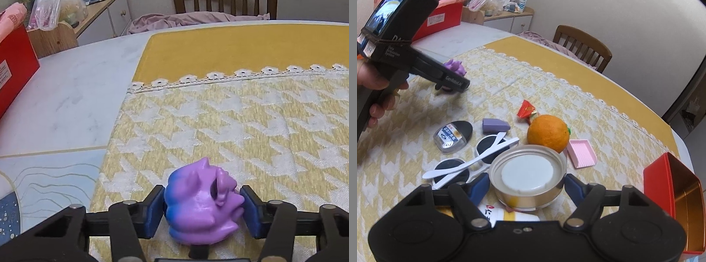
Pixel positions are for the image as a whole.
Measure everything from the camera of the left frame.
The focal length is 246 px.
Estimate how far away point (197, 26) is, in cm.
44.1
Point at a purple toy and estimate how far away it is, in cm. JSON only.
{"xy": [202, 205], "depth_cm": 12.0}
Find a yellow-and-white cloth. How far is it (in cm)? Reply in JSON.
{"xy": [270, 124], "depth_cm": 22.9}
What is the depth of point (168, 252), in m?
0.150
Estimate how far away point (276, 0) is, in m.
0.797
